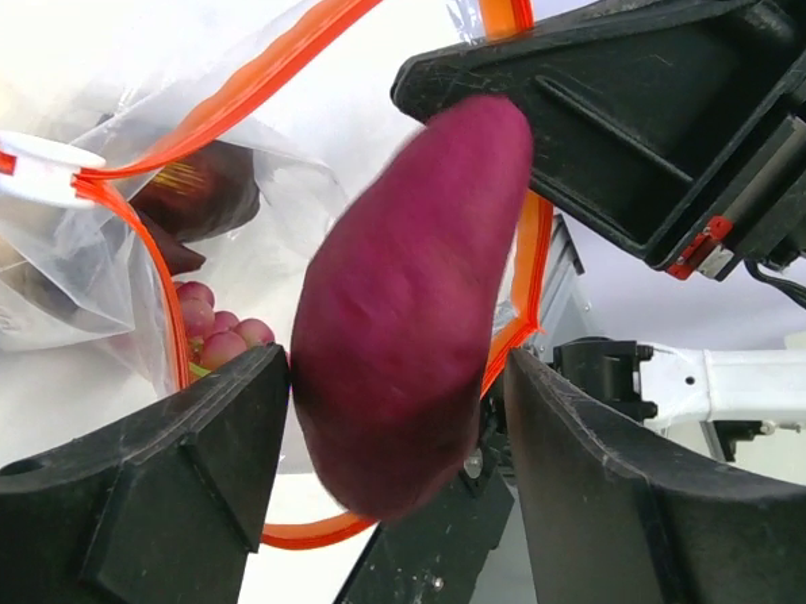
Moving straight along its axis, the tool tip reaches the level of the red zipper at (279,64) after 37 mm.
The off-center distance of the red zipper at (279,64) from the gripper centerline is 25 mm left.
